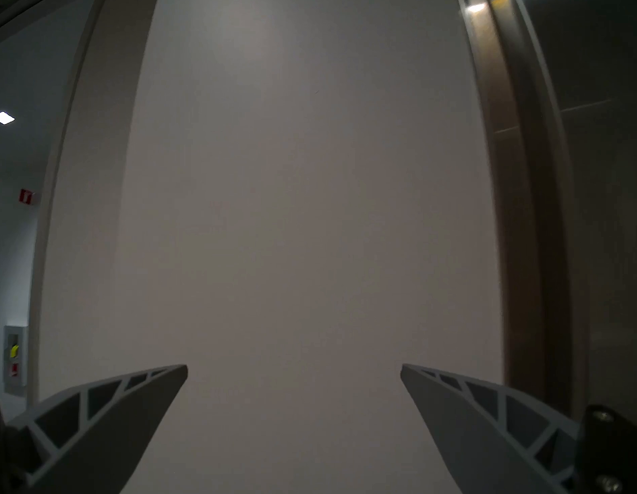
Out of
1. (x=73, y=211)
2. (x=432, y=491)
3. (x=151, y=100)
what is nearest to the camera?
(x=432, y=491)

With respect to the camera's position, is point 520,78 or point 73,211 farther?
point 73,211

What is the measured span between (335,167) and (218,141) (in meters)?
0.096

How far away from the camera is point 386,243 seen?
8.57 inches

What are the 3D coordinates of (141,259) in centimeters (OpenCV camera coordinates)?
(-13.8, 0.8, 24.2)

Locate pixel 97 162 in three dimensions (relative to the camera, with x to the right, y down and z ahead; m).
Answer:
(-0.450, -0.181, 0.619)

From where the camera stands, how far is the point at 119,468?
0.066m

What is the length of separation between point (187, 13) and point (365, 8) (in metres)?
0.168

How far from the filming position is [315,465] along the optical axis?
0.192 m

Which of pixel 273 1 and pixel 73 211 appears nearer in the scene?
pixel 273 1

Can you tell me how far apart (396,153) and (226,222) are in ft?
0.422

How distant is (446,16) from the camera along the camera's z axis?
25.0 cm

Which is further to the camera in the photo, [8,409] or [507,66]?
[8,409]

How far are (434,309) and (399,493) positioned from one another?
0.117 m

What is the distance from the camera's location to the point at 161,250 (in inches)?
9.49

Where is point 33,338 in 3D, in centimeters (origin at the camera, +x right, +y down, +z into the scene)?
(-57.5, 17.7, 54.9)

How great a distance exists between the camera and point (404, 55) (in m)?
0.247

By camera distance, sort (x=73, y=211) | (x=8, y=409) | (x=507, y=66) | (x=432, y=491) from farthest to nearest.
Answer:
1. (x=8, y=409)
2. (x=73, y=211)
3. (x=507, y=66)
4. (x=432, y=491)

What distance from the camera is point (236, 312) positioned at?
0.222 metres

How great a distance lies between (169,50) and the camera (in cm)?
28.4

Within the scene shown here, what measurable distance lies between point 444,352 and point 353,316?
2.36 inches

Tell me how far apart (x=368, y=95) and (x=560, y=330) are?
196 mm

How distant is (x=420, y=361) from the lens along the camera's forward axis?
0.650 ft
